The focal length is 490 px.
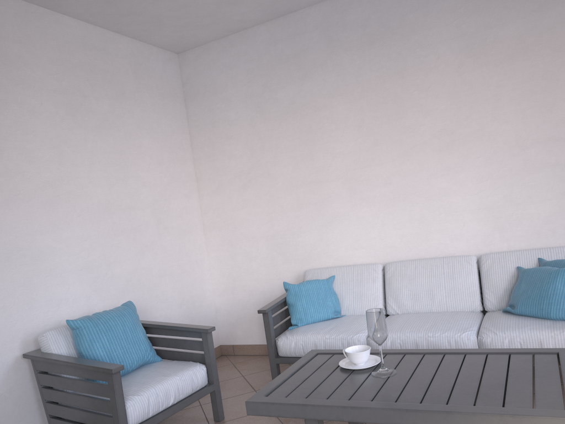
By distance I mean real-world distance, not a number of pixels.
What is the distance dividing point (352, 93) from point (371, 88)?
0.16 metres

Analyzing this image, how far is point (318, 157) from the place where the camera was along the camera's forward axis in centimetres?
408

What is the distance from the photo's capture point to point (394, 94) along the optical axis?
3.76 meters

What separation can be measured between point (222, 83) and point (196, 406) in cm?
274

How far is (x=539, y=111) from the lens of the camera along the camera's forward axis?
3324mm

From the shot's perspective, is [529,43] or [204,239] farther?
[204,239]

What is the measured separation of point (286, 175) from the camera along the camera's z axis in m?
4.23

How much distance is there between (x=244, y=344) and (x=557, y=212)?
9.23 feet

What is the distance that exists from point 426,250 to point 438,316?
2.05ft

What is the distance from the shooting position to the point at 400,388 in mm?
1979

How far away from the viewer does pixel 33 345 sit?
3000 mm

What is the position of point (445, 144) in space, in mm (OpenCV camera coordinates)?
(1205, -495, 3616)

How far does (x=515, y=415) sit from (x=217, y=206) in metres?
3.35

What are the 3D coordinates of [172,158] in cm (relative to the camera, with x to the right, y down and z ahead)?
(-99, -48, 440)

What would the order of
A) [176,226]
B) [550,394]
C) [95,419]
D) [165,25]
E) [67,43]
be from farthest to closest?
[176,226] > [165,25] > [67,43] > [95,419] > [550,394]

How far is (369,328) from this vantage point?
216cm

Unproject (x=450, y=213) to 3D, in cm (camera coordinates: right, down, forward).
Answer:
(125, 1, 363)

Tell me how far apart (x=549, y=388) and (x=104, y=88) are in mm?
3479

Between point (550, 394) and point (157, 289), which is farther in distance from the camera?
point (157, 289)

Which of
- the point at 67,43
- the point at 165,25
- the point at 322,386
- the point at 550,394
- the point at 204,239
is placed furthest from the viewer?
the point at 204,239

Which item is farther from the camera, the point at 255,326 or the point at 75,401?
the point at 255,326

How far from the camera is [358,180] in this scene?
3.94m

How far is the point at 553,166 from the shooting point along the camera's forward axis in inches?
130
